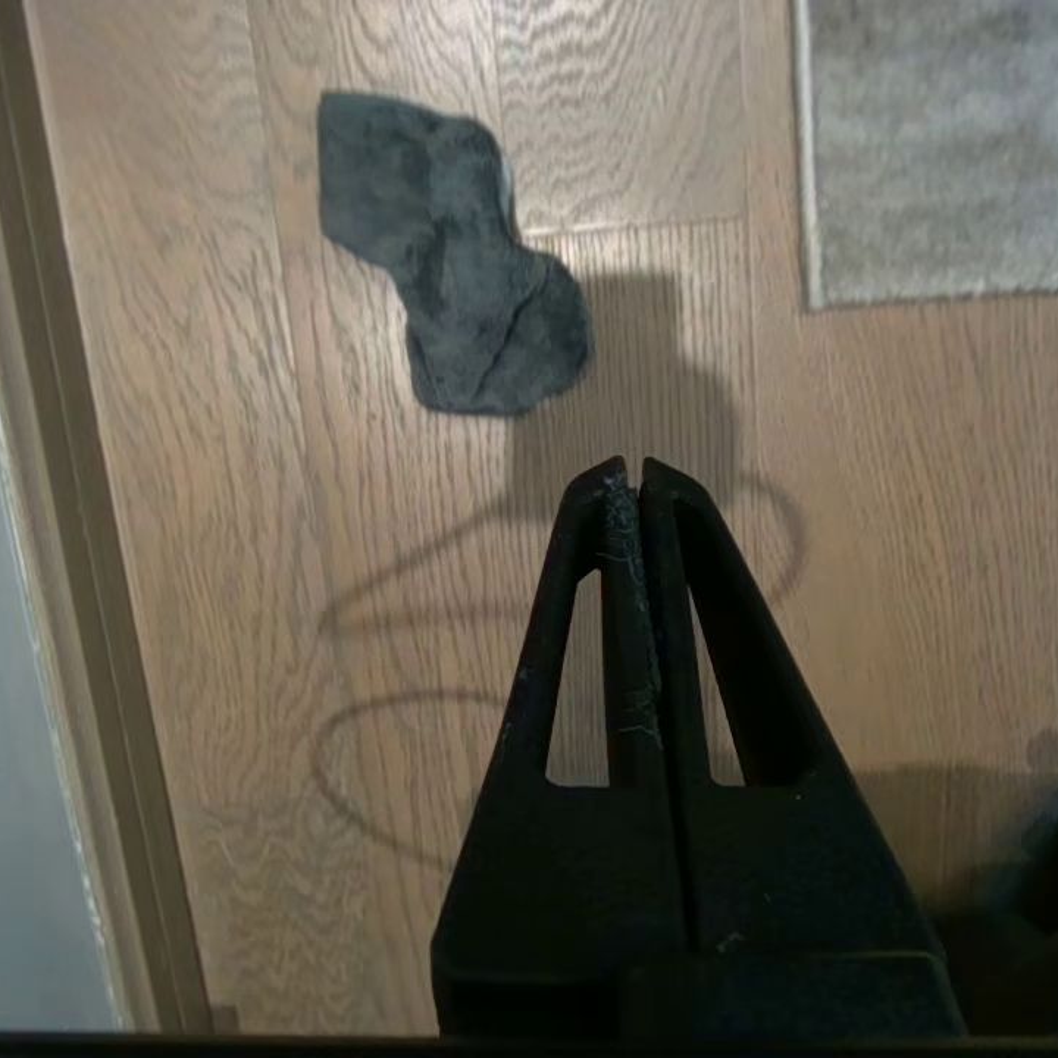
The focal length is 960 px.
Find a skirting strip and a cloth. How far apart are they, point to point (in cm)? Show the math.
Skirting strip: at (52, 515), depth ~ 49.3 cm
Cloth: at (454, 266), depth ~ 45.3 cm
Offset across the image ~ 24.2 cm
Depth offset = 49.3 - 45.3 = 4.0 cm
Straight-line distance = sqrt(offset across the image**2 + depth offset**2) = sqrt(24.2**2 + 4.0**2) = 24.5 cm
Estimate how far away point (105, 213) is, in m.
0.517
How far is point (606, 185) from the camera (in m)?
0.513
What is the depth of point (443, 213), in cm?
44.6
